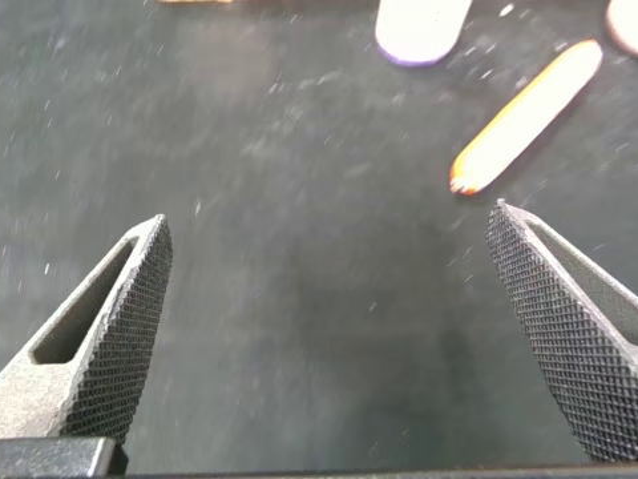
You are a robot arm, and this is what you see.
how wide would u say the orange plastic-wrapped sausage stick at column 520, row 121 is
Approximately 3.0 cm
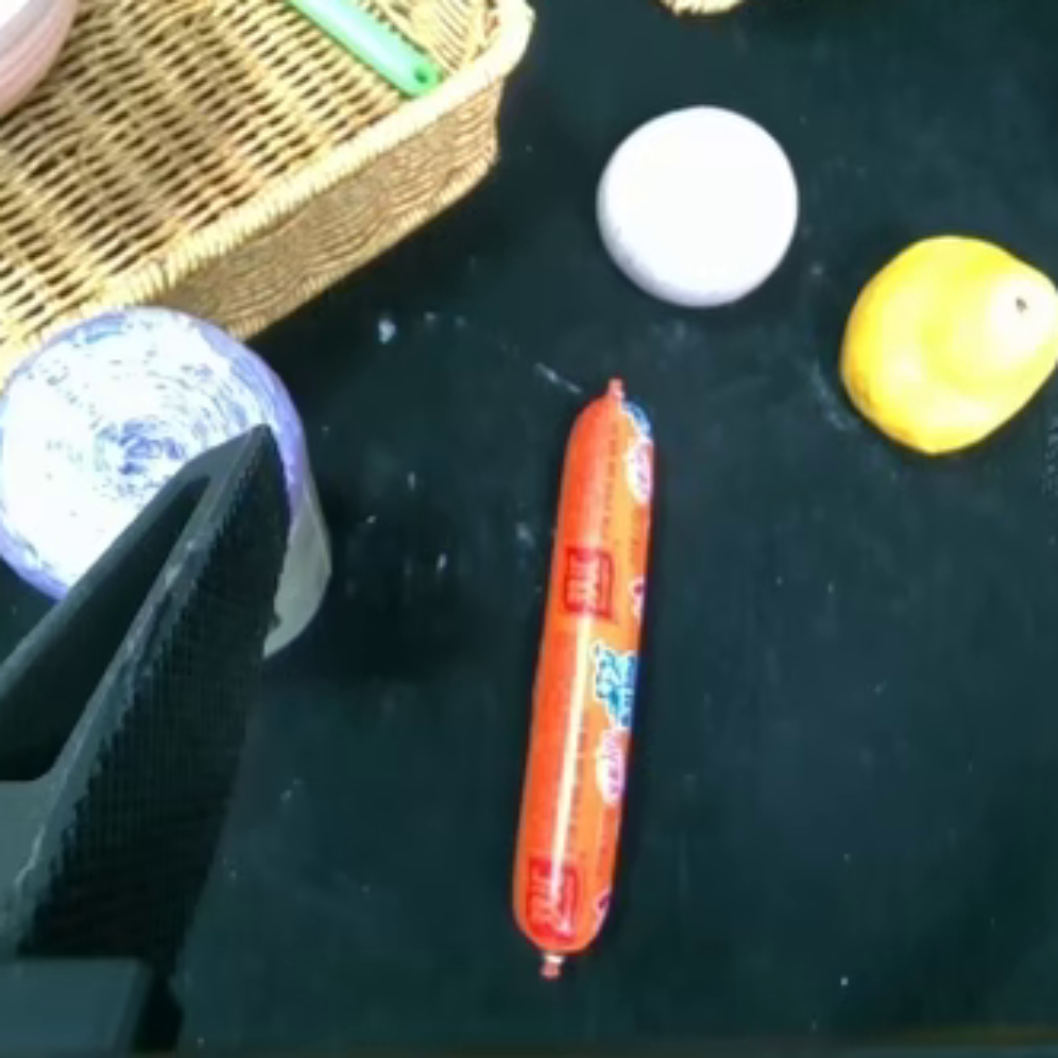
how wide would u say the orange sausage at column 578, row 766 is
Approximately 2.8 cm
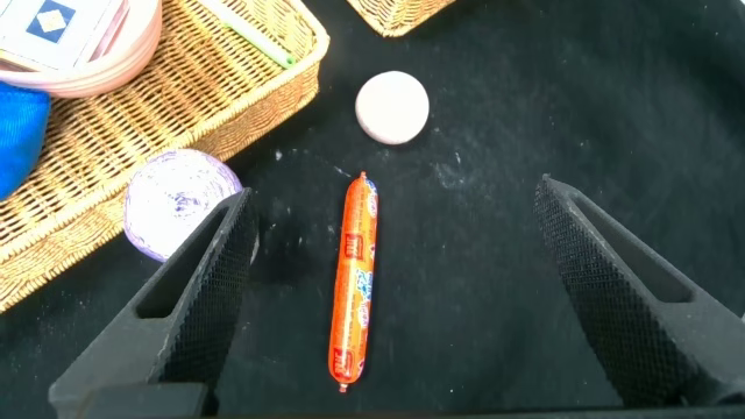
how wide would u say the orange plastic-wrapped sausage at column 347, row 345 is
Approximately 2.8 cm
